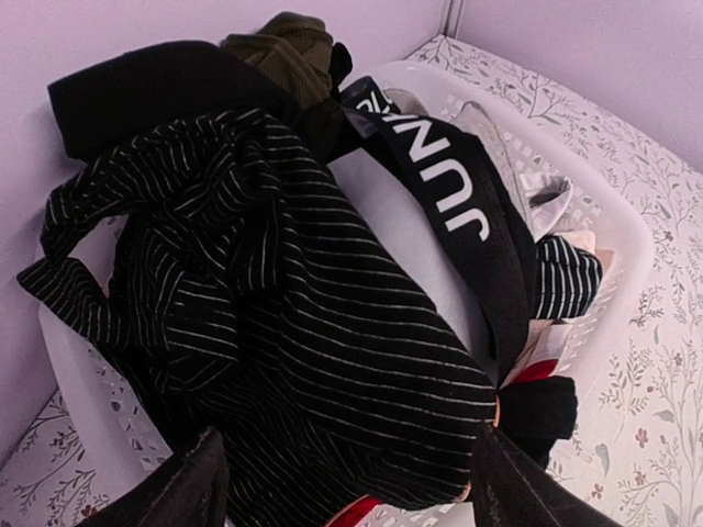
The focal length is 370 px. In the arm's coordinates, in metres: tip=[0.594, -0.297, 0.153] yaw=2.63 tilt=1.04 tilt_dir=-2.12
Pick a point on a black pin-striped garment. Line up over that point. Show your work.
Black pin-striped garment: at (257, 318)
Going straight down, the gripper lands at: (346, 452)
Gap right in the image ~ -0.033 m
Gap up in the image ~ 0.048 m
Image right, in the arm's axes = (cos(yaw), sin(yaw)) = (cos(2.63), sin(2.63)) = (-0.872, 0.490)
Image up, in the arm's axes = (-sin(yaw), cos(yaw)) = (-0.490, -0.872)
Move = gap right * image right + gap up * image up = -0.033 * (-0.872, 0.490) + 0.048 * (-0.490, -0.872) = (0.005, -0.058) m
Target = tip + move = (0.594, -0.297) + (0.005, -0.058) = (0.599, -0.355) m
Length of the move = sqrt(0.005**2 + (-0.058)**2) = 0.058 m
Lined up before the move (within 0.02 m)? 0.058 >= 0.02, so no
